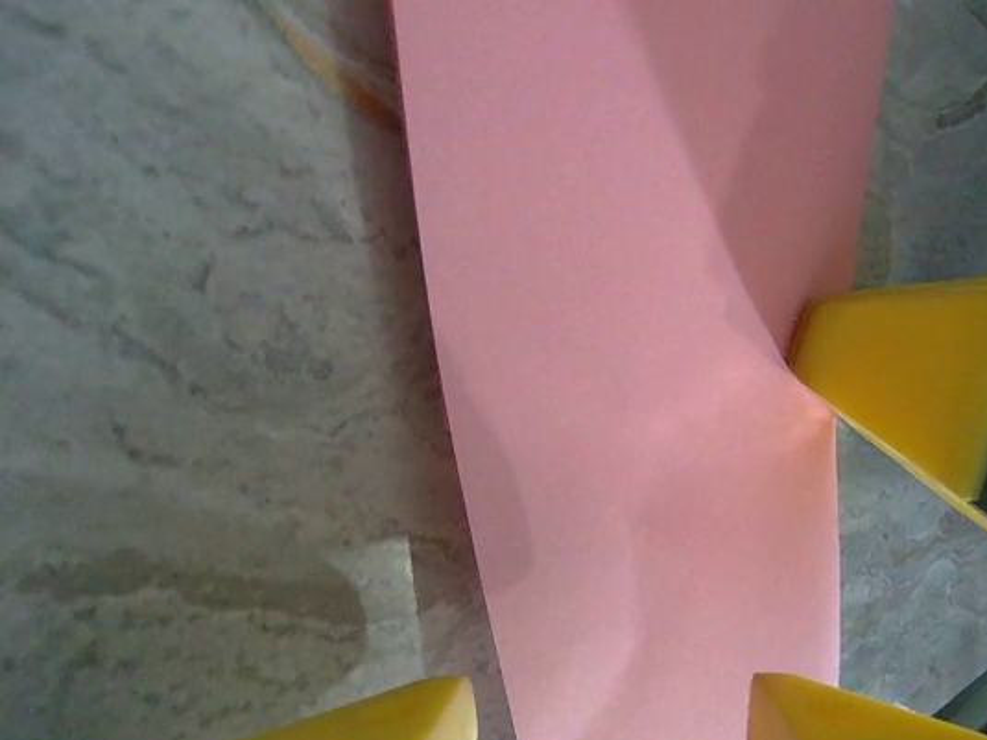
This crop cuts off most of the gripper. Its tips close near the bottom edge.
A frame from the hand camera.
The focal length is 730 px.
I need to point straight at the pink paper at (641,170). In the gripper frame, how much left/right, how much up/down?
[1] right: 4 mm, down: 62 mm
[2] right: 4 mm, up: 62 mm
2
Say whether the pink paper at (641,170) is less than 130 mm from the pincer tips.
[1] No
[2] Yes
2
